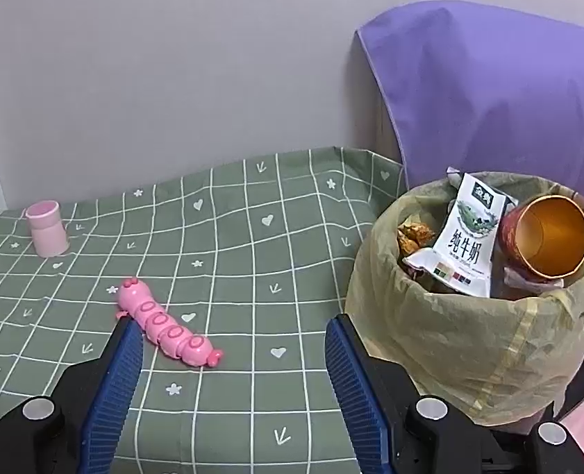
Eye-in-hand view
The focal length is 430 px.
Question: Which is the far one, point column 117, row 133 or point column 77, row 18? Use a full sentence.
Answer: Depth comparison of point column 117, row 133 and point column 77, row 18: the farther is point column 117, row 133.

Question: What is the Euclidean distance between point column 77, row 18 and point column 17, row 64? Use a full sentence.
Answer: The straight-line distance between point column 77, row 18 and point column 17, row 64 is 124 mm.

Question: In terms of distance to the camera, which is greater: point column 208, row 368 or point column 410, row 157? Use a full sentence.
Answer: Of point column 208, row 368 and point column 410, row 157, the more remote from the camera is point column 410, row 157.

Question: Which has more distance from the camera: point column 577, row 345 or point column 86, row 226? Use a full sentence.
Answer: Measured from the camera, the farther of point column 86, row 226 and point column 577, row 345 is point column 86, row 226.

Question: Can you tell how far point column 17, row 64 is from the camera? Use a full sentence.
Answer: The camera depth at point column 17, row 64 is 508 mm.

